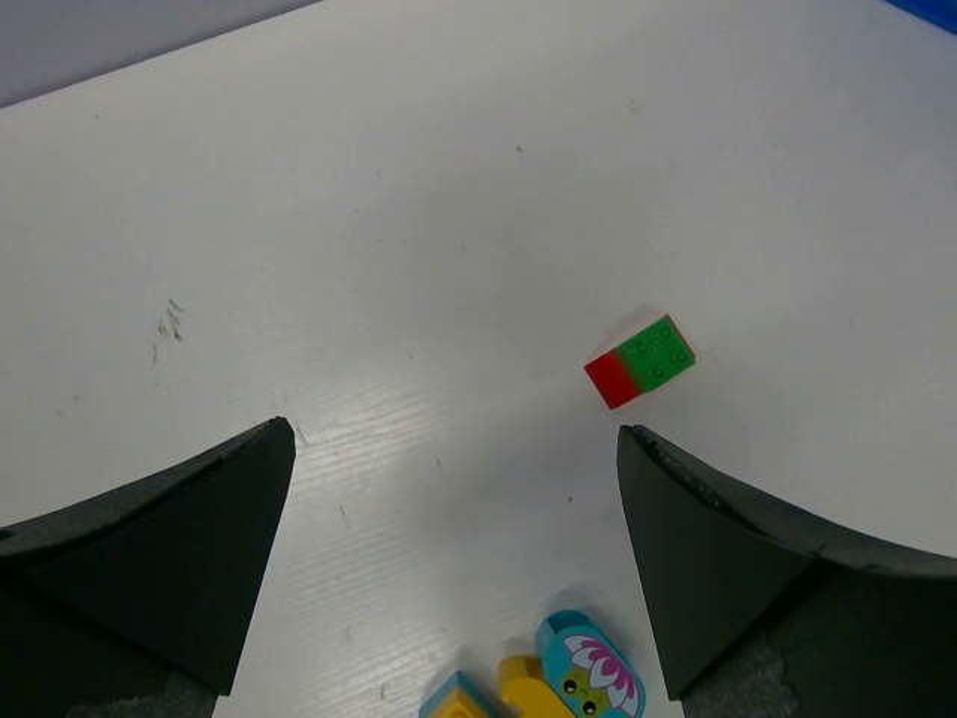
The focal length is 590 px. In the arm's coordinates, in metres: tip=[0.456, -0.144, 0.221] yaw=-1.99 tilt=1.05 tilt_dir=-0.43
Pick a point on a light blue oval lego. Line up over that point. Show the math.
Light blue oval lego: at (589, 673)
Going straight down, the gripper lands at: (461, 448)
Gap right in the picture ≈ 0.072 m
Gap up in the picture ≈ -0.119 m
Picture right, in the arm's axes = (cos(yaw), sin(yaw)) = (cos(-1.99), sin(-1.99)) = (-0.407, -0.913)
Picture up, in the arm's axes = (-sin(yaw), cos(yaw)) = (0.913, -0.407)
Move = gap right × picture right + gap up × picture up = 0.072 × (-0.407, -0.913) + (-0.119) × (0.913, -0.407) = (-0.138, -0.017) m
New position = tip + move = (0.456, -0.144) + (-0.138, -0.017) = (0.318, -0.161) m
Length of the move = √((-0.138)² + (-0.017)²) = 0.139 m
Lined up before moving (within 0.02 m)? 0.139 ≥ 0.02, so no
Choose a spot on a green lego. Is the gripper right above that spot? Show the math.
Green lego: at (655, 355)
Going straight down, the gripper lands at: (461, 448)
Gap right in the picture ≈ 0.108 m
Gap up in the picture ≈ 0.052 m
Picture right, in the arm's axes = (cos(yaw), sin(yaw)) = (cos(-1.99), sin(-1.99)) = (-0.407, -0.913)
Picture up, in the arm's axes = (-sin(yaw), cos(yaw)) = (0.913, -0.407)
Move = gap right × picture right + gap up × picture up = 0.108 × (-0.407, -0.913) + 0.052 × (0.913, -0.407) = (0.004, -0.120) m
New position = tip + move = (0.456, -0.144) + (0.004, -0.120) = (0.460, -0.264) m
Length of the move = √(0.004² + (-0.120)²) = 0.120 m
Lined up (within 0.02 m)? 0.120 ≥ 0.02, so no
